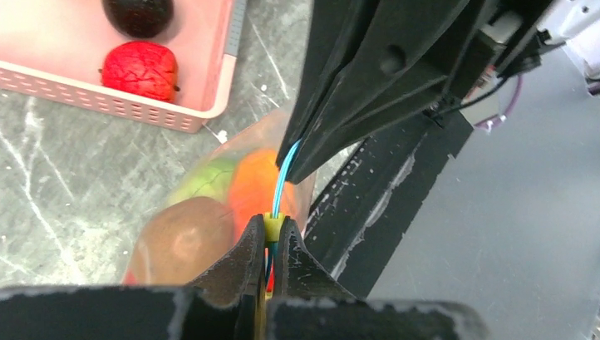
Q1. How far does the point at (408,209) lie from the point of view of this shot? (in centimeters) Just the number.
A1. 47.2

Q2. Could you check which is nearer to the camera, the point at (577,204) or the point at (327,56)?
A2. point at (327,56)

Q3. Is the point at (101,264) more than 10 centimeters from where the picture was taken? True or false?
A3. true

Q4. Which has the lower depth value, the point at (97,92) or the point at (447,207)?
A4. point at (97,92)

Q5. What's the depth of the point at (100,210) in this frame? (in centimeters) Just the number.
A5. 33.6

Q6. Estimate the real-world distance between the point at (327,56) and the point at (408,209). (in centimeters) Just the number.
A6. 38.2

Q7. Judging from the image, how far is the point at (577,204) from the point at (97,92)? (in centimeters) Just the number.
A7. 74.0

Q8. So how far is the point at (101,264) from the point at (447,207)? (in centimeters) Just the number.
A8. 43.1

